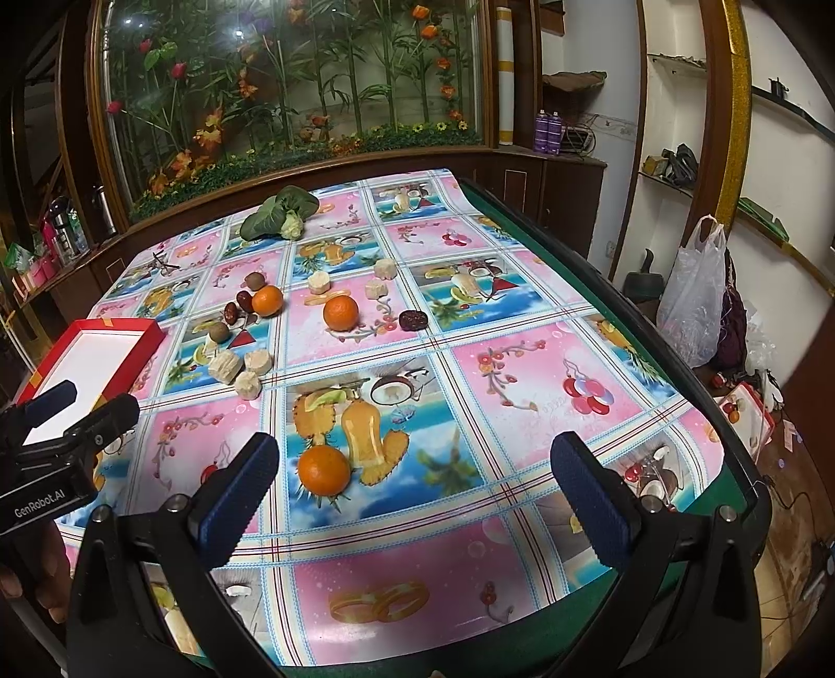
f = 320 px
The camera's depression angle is 40 deg.
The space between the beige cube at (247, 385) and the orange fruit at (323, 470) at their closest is 4 inches.
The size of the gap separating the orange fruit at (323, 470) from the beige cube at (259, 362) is 4 inches.
